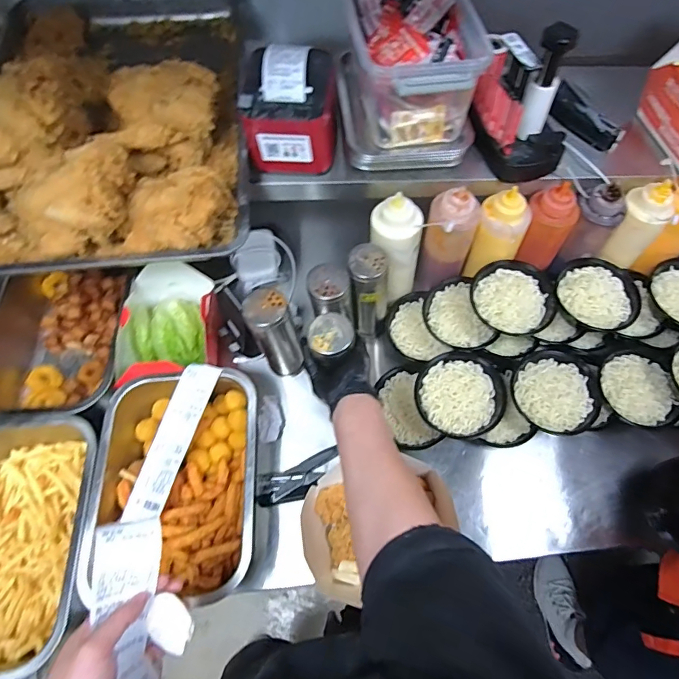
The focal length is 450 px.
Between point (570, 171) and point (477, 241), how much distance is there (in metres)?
0.180

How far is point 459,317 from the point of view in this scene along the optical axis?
2.455 feet

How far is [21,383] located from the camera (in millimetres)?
843

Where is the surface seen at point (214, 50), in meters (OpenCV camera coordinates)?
(-0.219, -0.523, 0.844)

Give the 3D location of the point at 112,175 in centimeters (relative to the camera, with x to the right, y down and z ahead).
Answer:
(-26.9, -20.1, 58.6)

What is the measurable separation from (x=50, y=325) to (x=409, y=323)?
2.115 ft

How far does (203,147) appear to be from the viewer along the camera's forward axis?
0.668 meters

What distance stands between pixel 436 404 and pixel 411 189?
349mm

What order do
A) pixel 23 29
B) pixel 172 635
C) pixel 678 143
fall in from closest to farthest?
pixel 172 635 < pixel 678 143 < pixel 23 29

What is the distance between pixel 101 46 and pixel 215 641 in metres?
1.446

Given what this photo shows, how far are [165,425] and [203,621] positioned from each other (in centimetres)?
92.1

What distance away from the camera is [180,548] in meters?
0.643

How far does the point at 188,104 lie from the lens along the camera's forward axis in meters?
0.608

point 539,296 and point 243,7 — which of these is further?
point 243,7

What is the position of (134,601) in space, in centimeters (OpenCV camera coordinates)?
(-18.5, 24.2, 45.3)

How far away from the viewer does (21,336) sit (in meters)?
0.885

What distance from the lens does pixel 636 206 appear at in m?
0.679

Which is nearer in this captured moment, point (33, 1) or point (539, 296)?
point (539, 296)

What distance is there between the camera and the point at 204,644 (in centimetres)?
132.7

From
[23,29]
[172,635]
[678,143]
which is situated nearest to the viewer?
[172,635]

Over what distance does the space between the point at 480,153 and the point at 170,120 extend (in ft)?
1.429

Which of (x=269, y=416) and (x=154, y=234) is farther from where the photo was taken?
(x=269, y=416)

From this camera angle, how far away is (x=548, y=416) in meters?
0.667
